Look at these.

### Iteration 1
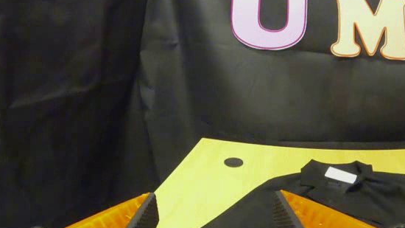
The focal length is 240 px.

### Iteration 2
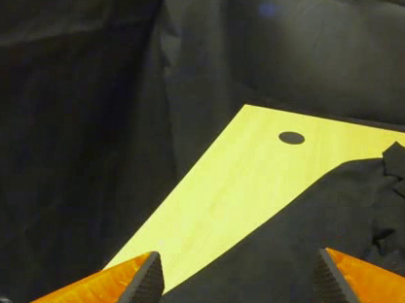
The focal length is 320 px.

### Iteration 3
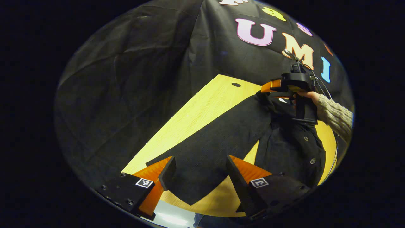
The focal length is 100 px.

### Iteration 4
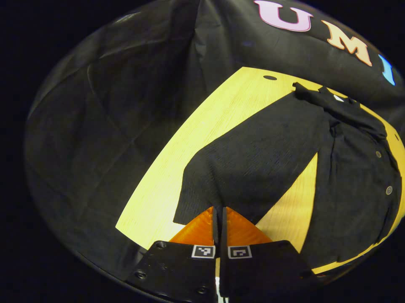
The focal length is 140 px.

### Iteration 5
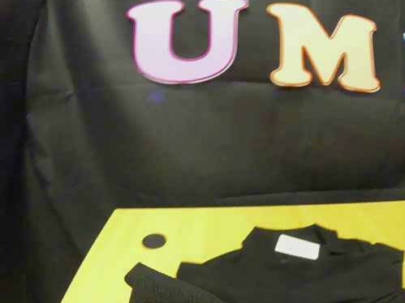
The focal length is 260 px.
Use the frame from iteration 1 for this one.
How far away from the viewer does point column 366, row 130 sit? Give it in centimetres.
70.4
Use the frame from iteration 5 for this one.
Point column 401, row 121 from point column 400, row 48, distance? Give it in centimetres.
27.8
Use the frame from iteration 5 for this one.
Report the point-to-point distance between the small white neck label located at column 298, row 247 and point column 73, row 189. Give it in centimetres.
69.5
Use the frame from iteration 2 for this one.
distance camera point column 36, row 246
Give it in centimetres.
50.3
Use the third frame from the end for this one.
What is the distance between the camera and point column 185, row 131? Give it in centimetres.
22.8
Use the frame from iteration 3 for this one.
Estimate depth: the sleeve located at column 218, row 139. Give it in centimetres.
21.2
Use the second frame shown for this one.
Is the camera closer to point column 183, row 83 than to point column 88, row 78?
No.
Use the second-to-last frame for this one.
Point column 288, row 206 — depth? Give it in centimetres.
12.2
